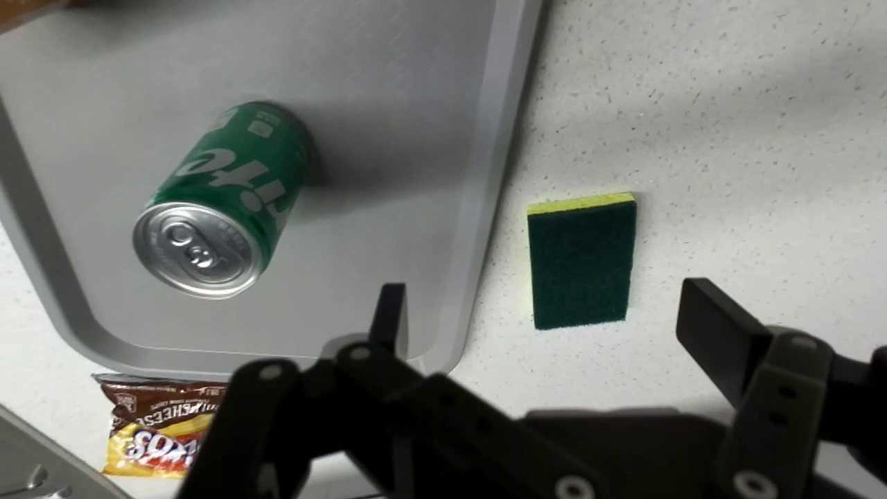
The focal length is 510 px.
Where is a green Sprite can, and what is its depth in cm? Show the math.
Location: (230, 190)
Edge pixels: (179, 165), (281, 233)
Apparent span = √((281 − 179)² + (233 − 165)²) = 123 px
True span ≈ 5.3 cm
Distance from the camera = focal length × true span ÷ apparent span = 510 × 5.3 ÷ 123 = 22.0 cm
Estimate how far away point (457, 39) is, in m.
0.27
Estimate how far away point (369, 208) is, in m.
0.34
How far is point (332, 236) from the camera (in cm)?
35.0
